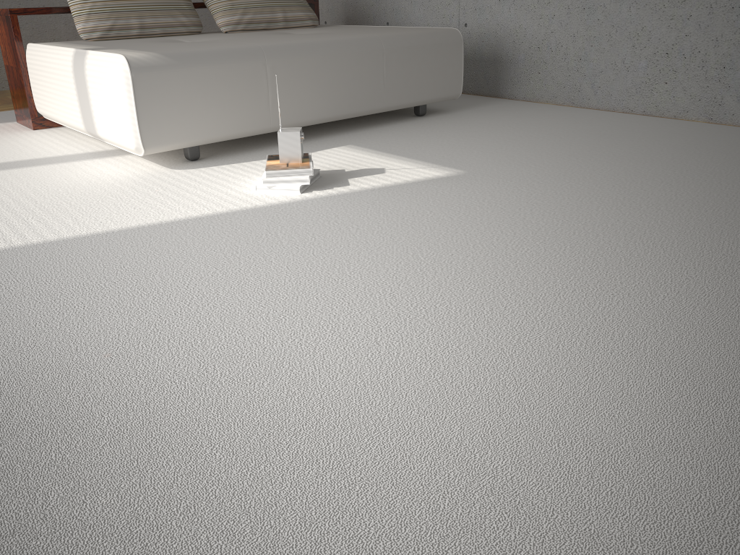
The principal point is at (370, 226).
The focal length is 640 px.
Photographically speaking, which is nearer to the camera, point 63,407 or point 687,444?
point 687,444

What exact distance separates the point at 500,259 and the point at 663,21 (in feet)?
8.40

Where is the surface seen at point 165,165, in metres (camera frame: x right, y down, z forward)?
(-0.97, -0.29, 3.02)

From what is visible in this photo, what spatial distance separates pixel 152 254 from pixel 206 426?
0.93m

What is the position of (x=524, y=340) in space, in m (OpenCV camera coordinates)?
(0.34, 0.25, 1.41)

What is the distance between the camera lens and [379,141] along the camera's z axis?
338 centimetres

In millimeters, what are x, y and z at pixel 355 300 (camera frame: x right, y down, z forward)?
(-38, 188, 1624)

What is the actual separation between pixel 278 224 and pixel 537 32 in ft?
9.37

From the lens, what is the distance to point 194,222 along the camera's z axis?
87.6 inches

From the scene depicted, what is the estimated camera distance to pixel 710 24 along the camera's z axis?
3470mm

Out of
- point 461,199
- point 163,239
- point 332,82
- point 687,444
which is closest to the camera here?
point 687,444

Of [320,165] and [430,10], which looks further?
[430,10]

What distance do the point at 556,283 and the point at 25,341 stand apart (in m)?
1.31

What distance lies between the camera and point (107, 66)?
9.29ft

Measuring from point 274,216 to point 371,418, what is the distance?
121 centimetres

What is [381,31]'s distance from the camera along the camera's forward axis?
3.90m

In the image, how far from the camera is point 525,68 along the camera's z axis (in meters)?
4.42

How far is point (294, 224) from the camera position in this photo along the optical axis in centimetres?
218

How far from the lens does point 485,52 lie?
15.3ft

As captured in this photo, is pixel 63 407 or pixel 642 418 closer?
pixel 642 418

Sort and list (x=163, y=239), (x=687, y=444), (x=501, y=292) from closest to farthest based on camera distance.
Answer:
(x=687, y=444) < (x=501, y=292) < (x=163, y=239)

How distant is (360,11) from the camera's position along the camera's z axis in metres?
5.55

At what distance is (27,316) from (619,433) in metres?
1.38
